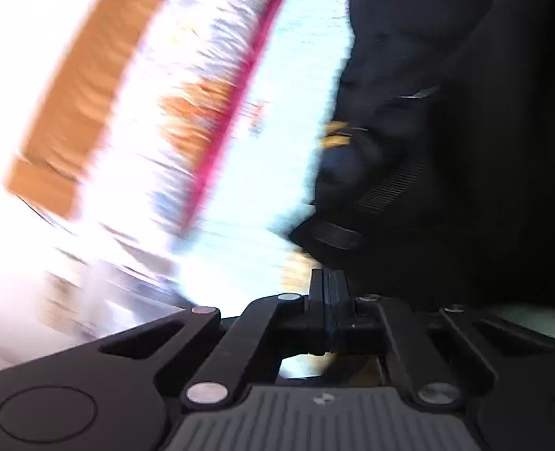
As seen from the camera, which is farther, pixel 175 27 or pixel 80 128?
pixel 80 128

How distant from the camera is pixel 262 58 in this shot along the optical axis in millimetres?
799

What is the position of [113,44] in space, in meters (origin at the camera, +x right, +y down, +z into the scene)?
(-0.512, -0.523, 1.019)

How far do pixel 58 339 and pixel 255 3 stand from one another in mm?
1423

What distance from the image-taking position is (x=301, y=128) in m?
0.540

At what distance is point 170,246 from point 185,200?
10.0 centimetres

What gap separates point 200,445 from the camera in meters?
0.048

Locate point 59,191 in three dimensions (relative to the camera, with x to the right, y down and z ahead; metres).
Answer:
(-0.676, -0.085, 1.075)

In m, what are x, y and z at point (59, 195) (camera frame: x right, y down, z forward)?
(-0.678, -0.074, 1.079)

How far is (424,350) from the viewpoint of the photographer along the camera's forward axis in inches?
2.73

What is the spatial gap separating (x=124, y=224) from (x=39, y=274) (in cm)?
81.0

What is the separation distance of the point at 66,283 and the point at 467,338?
1.508 m

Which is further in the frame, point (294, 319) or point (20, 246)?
point (20, 246)

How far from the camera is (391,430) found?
1.94 inches

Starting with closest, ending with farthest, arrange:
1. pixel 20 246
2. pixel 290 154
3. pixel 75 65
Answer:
1. pixel 290 154
2. pixel 75 65
3. pixel 20 246

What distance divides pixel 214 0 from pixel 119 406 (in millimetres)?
852

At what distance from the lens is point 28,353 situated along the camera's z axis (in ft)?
4.370

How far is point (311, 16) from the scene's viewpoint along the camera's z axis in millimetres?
685

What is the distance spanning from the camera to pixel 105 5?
99.3 centimetres

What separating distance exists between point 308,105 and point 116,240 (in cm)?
49.7

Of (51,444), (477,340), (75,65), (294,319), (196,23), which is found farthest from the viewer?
(75,65)

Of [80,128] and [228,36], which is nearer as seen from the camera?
[228,36]

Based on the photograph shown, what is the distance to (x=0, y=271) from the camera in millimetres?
1218
